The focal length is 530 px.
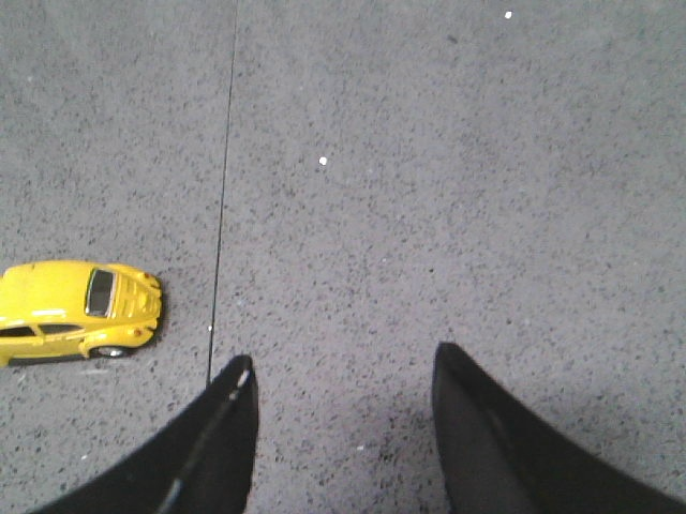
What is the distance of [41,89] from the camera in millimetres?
396

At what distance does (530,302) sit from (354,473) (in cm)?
12.6

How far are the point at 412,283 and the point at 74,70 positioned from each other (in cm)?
31.0

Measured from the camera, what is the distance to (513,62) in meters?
0.386

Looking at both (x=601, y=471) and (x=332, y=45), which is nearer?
(x=601, y=471)

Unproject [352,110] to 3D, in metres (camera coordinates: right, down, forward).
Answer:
(0.009, -0.093, 0.368)

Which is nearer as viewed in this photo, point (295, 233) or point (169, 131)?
point (295, 233)

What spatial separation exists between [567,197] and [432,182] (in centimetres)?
8.0

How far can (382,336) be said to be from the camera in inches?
10.77

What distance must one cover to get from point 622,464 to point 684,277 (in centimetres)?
11.0

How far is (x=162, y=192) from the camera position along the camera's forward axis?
1.100 feet

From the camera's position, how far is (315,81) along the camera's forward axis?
38.6 cm

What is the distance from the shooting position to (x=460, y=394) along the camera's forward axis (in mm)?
91

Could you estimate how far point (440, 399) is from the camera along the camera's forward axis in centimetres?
10.0

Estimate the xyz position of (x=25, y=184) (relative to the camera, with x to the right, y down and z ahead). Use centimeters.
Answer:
(-20.3, -3.9, 34.4)

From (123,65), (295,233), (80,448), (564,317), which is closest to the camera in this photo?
(80,448)

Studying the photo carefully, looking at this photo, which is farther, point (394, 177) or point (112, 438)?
point (394, 177)

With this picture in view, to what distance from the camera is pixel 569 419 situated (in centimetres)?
24.6

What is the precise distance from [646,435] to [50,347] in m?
0.284

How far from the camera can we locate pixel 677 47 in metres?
0.385

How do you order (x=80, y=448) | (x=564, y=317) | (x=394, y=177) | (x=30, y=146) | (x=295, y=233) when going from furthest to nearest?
(x=30, y=146) → (x=394, y=177) → (x=295, y=233) → (x=564, y=317) → (x=80, y=448)

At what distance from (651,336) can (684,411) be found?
38 mm

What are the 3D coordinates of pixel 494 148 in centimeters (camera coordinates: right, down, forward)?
(10.0, -6.2, 34.1)
